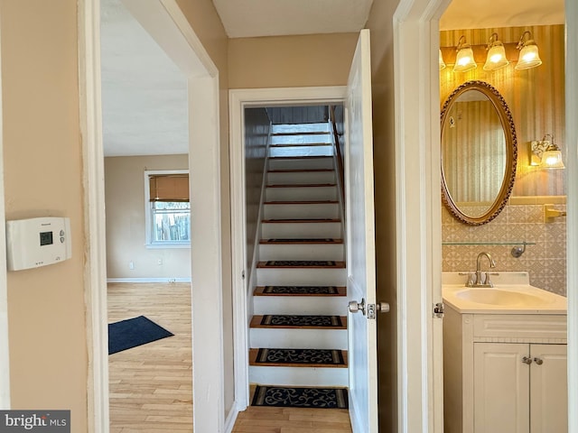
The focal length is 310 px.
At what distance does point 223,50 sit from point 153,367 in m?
2.61

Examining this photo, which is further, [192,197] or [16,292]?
[192,197]

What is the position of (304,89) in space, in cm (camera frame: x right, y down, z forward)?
(10, -81, 197)

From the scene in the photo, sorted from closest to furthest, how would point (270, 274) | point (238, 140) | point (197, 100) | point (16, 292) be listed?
point (16, 292)
point (197, 100)
point (238, 140)
point (270, 274)

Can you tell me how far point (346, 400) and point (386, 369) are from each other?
0.79 m

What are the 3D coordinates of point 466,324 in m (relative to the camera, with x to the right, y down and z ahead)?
(0.83, 0.50, 1.44)

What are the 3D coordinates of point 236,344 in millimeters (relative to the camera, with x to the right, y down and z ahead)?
(-348, 842, 2037)

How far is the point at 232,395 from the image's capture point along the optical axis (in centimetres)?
198

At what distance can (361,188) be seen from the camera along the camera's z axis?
131cm

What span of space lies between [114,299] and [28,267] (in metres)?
4.99

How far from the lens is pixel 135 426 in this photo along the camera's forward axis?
199 centimetres

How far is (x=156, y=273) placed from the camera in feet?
18.8

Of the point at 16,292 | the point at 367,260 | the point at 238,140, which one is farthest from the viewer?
the point at 238,140

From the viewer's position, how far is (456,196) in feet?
6.16

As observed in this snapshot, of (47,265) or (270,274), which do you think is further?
(270,274)

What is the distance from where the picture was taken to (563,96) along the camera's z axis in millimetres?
1811

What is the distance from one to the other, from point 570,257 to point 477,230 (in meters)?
1.58

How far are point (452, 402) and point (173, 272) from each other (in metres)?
5.09

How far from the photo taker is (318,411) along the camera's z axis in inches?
79.4

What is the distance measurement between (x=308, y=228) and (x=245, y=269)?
1392mm

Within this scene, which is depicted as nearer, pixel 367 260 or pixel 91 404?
pixel 91 404

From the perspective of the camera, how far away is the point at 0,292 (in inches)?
20.2

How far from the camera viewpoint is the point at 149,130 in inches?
169
